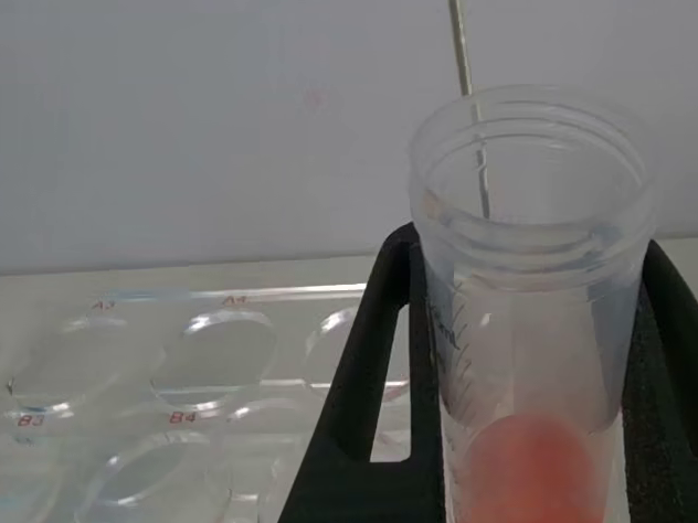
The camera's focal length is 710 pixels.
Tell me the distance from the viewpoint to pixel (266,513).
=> 22.4 cm
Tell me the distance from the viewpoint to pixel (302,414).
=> 25.3 cm
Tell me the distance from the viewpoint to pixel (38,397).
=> 29.7 cm
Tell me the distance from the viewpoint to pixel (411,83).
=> 25.9 cm
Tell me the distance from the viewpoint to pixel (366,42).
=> 25.2 cm
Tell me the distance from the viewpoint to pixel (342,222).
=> 30.4 cm
